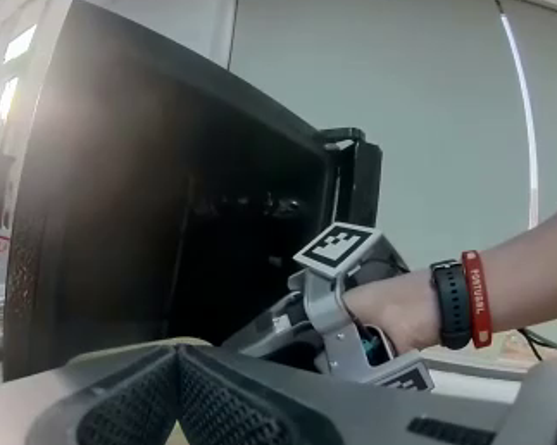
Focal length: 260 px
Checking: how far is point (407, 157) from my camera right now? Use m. I'd say 1.427 metres.
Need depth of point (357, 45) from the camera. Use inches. Estimated at 59.7 inches.
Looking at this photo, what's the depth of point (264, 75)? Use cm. Somewhere near 159.7 centimetres.
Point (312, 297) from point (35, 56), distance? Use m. Estimated: 3.899 metres.
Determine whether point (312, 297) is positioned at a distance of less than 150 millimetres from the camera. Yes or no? no
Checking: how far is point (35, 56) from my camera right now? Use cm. Around 189.7 centimetres.
